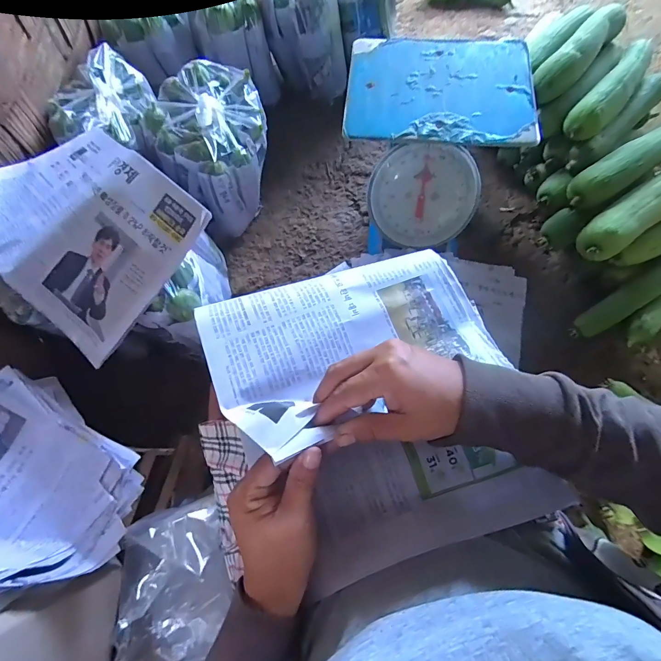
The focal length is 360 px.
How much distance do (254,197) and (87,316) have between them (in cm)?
41.8

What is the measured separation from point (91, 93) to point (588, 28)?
946mm

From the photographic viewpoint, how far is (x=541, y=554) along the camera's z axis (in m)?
0.31

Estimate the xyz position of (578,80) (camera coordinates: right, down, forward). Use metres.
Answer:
(0.454, -0.459, 0.667)

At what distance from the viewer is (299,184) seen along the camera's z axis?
2.950 feet

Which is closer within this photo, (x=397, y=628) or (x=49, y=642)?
(x=397, y=628)

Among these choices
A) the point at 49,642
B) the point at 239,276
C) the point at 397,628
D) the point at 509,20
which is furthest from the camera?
the point at 509,20

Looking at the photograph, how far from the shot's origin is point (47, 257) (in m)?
0.53

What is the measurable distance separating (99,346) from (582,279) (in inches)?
34.50

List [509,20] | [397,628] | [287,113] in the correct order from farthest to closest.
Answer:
[509,20], [287,113], [397,628]

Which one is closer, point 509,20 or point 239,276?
point 239,276

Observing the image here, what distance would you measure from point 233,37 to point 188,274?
60.8 centimetres

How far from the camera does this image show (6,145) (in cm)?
63.9

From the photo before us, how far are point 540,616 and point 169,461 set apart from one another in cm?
60.5

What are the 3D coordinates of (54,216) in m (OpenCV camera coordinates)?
(-0.432, -0.179, 0.570)

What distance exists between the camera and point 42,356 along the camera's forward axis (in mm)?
680

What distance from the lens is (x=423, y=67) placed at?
0.62m

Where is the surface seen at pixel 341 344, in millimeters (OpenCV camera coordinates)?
(11, 15, 369)

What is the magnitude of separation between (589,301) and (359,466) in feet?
2.15

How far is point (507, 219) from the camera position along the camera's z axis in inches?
32.48

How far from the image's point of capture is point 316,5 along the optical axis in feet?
2.49

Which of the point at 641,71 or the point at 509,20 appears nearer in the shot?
the point at 641,71

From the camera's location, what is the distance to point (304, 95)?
37.99 inches
